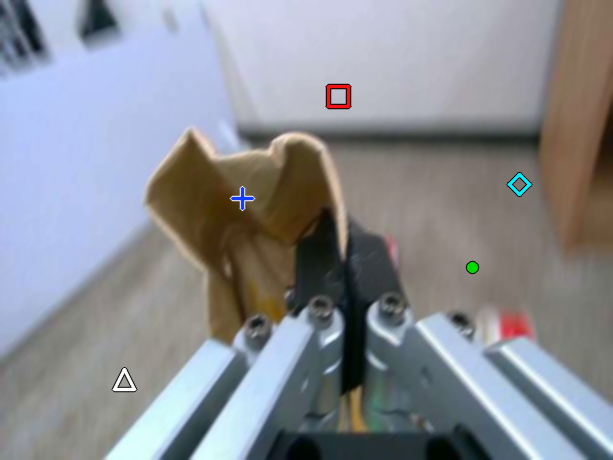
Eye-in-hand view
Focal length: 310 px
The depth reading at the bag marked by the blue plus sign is 15 cm.
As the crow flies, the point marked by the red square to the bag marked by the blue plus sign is 95 cm.
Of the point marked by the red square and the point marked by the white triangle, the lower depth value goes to the point marked by the white triangle.
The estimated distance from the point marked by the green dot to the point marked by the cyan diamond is 27 cm.
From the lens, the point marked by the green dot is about 61 cm away.
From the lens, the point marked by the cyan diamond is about 74 cm away.
